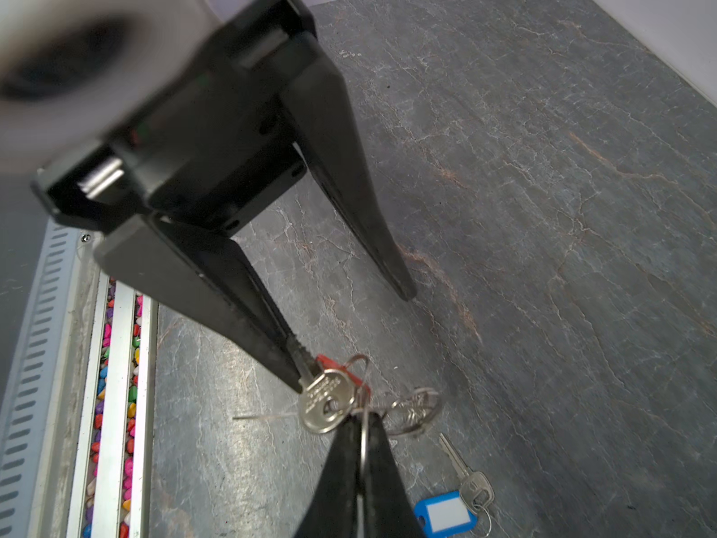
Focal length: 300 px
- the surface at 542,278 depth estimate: 30.1 centimeters.
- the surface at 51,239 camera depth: 35.0 centimeters.
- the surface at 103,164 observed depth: 9.4 centimeters.
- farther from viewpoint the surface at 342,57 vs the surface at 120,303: The surface at 342,57.
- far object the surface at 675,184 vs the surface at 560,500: The surface at 675,184.
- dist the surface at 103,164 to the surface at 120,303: 28.7 centimeters.
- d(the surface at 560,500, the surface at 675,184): 34.3 centimeters.
